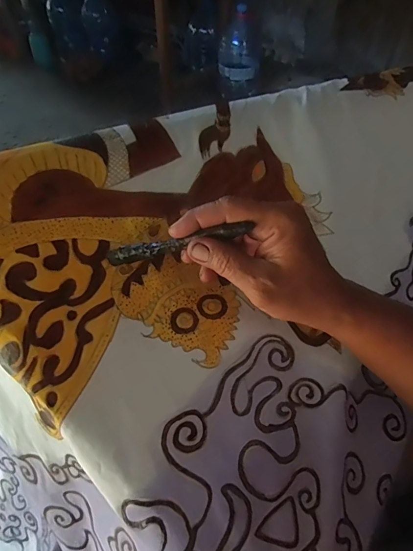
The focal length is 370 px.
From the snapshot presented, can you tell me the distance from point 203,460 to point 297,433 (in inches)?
3.51

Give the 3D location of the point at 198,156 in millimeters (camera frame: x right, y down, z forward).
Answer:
(-8, -129, 402)

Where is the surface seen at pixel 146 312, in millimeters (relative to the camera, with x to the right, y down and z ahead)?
(-55, 34, 341)

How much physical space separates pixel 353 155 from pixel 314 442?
12.95 inches

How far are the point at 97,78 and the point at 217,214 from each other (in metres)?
2.659

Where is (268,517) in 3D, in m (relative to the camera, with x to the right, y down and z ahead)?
(0.050, 0.195, 0.300)

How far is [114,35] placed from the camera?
7.786 ft

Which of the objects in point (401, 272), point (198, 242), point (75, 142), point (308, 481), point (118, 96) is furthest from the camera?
point (118, 96)

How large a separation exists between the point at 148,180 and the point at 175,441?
25.0 centimetres

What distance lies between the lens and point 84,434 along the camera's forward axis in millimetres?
295

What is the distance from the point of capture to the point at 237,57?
6.594 ft

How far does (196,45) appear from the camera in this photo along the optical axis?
215.4cm

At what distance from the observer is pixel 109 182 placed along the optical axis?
374 millimetres

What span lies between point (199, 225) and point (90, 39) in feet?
8.734

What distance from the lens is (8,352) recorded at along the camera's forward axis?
0.312 metres

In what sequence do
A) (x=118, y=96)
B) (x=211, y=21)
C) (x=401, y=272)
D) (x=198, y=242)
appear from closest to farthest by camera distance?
1. (x=198, y=242)
2. (x=401, y=272)
3. (x=211, y=21)
4. (x=118, y=96)

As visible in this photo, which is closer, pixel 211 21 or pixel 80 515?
pixel 80 515

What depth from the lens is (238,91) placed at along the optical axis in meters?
2.082

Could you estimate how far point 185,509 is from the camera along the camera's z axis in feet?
0.950

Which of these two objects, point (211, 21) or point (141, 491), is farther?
point (211, 21)

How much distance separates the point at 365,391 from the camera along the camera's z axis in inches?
15.28

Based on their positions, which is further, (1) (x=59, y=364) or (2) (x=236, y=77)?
(2) (x=236, y=77)

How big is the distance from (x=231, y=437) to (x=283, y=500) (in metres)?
0.065
